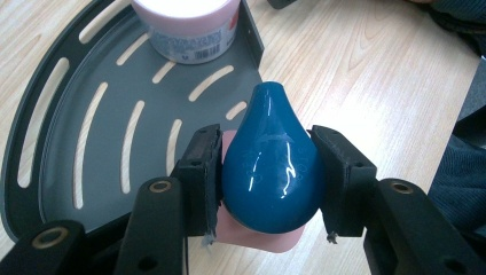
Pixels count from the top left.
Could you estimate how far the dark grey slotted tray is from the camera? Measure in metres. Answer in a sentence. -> Seen from the camera, the dark grey slotted tray lies at a depth of 0.208 m.
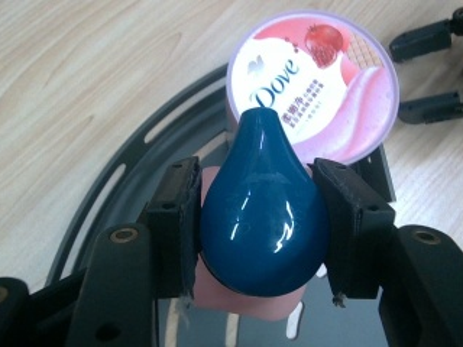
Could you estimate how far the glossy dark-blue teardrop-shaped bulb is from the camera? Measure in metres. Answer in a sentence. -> Seen from the camera, the glossy dark-blue teardrop-shaped bulb lies at a depth of 0.086 m.
